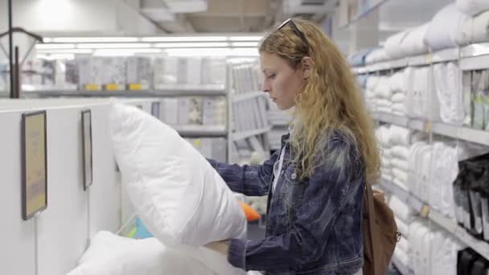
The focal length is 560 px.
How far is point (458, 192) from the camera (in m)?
2.691
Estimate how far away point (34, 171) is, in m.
1.278
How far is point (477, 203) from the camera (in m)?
2.520
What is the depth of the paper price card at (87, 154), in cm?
180.5
